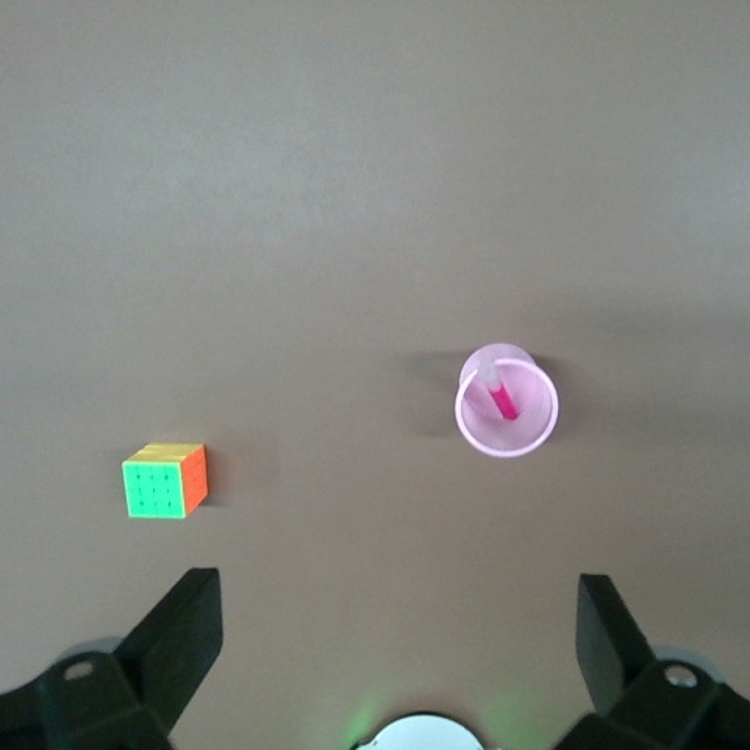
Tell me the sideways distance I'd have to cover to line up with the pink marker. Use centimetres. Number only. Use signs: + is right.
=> 5.2
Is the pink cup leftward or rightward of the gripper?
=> right
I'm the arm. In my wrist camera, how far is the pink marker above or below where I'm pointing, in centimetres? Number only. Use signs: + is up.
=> 4.3
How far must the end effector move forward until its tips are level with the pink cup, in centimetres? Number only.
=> 40.6
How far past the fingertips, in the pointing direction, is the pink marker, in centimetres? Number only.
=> 35.9
